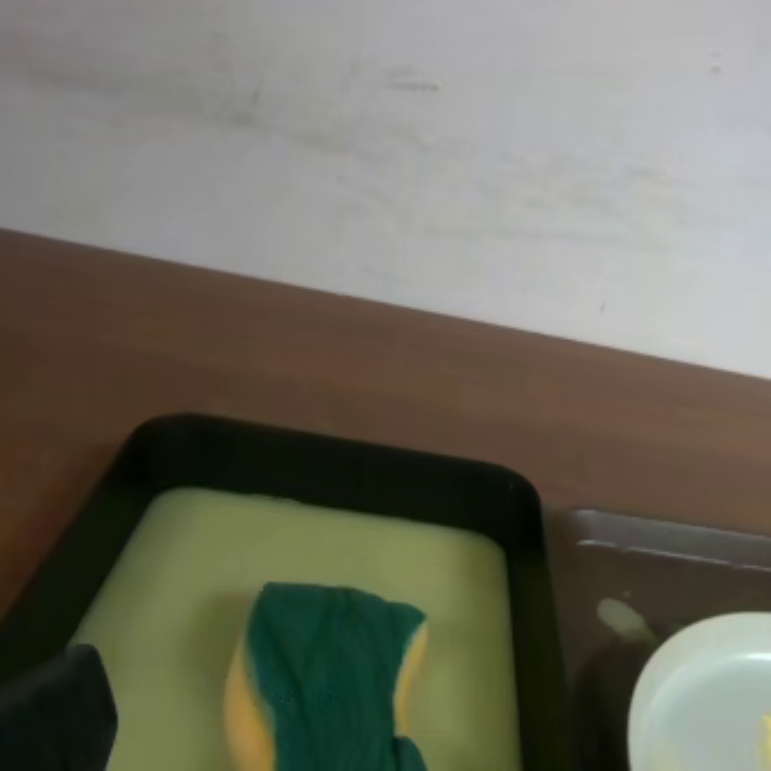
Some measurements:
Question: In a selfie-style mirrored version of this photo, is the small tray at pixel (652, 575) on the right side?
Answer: no

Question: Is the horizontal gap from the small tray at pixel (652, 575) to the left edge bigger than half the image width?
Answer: yes

